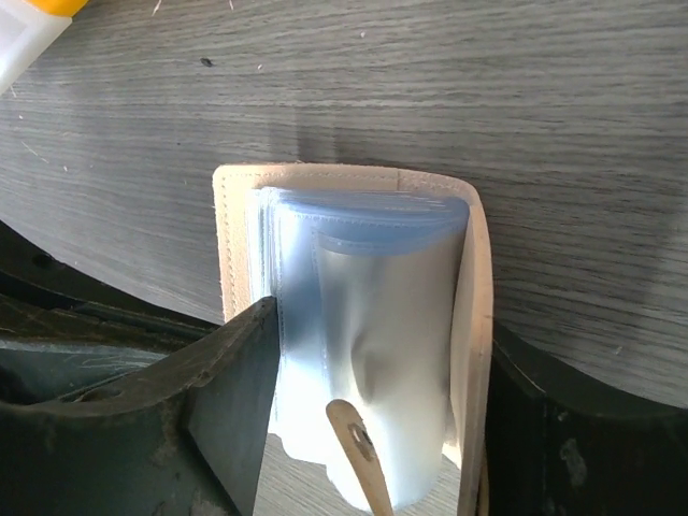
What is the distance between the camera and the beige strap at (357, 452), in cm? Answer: 13.2cm.
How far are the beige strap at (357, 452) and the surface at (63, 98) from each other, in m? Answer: 0.263m.
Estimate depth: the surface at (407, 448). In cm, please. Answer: 13.8cm.
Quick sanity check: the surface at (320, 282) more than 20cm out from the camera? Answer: Nope.
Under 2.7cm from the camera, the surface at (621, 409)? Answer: Nope.
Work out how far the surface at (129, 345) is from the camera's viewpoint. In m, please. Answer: 0.152m.
